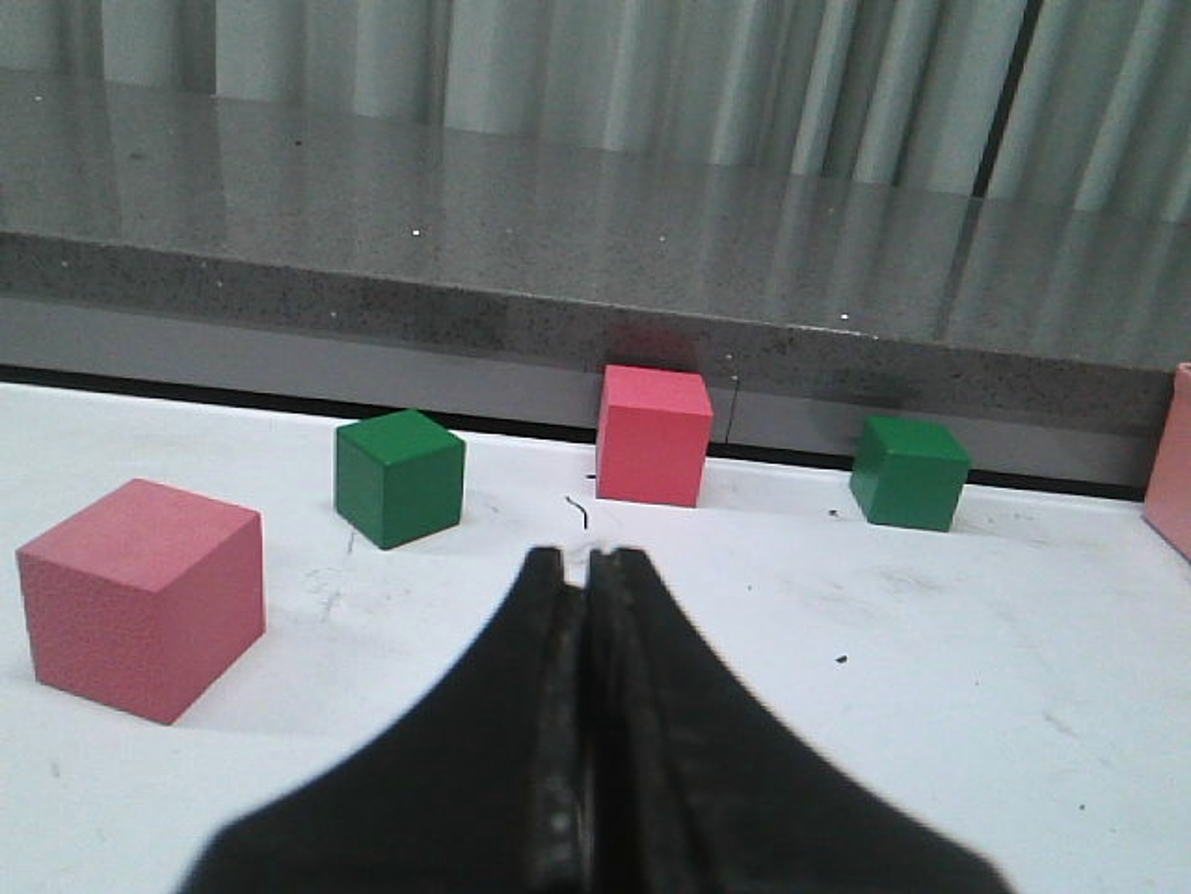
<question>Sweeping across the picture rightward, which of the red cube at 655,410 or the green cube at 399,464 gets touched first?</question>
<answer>the green cube</answer>
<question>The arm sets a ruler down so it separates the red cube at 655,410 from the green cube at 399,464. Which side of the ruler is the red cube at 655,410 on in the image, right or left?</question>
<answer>right</answer>
